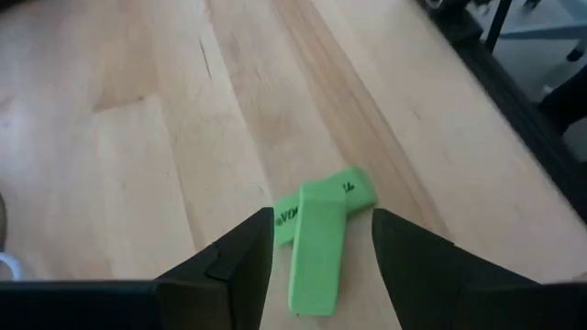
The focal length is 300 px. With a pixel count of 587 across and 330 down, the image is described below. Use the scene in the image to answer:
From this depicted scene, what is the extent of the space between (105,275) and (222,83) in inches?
4.94

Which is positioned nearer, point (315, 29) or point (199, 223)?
point (199, 223)

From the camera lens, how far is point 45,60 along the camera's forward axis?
0.671ft

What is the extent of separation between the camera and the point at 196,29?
0.21m

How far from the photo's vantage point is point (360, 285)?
0.14 metres

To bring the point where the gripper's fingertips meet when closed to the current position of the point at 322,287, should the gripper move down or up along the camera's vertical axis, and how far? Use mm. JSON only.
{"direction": "down", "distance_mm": 34}

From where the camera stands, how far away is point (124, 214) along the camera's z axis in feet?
0.53

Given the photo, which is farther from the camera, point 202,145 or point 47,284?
point 202,145

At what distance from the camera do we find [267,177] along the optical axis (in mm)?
164

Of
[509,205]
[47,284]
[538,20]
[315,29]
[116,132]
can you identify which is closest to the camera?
[47,284]

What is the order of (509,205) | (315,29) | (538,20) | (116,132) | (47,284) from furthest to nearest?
(538,20) > (315,29) > (116,132) > (509,205) > (47,284)

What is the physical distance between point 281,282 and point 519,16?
1.53 m

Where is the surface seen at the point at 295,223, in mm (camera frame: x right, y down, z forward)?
(0, 27, 143)

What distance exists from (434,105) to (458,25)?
0.06 meters

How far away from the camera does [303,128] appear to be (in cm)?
17.4

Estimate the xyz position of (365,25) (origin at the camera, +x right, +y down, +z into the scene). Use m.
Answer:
(0.047, -0.097, 0.200)

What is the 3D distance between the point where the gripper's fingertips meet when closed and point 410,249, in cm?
3.8

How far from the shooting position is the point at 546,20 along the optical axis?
114.9cm

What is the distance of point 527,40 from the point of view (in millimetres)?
1104

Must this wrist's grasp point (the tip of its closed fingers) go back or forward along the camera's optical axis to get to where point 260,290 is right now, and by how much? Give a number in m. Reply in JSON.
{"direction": "back", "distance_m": 0.024}

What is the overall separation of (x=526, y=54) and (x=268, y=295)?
1.37 m

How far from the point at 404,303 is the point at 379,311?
6.3 cm

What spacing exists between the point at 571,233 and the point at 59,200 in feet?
0.89

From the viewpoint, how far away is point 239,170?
0.17 metres

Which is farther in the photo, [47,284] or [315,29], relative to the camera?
[315,29]

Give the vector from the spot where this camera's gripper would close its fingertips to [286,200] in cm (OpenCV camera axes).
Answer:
(-1.5, -0.3, 3.9)

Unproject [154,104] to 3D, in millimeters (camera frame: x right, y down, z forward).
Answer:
(-89, -40, 186)
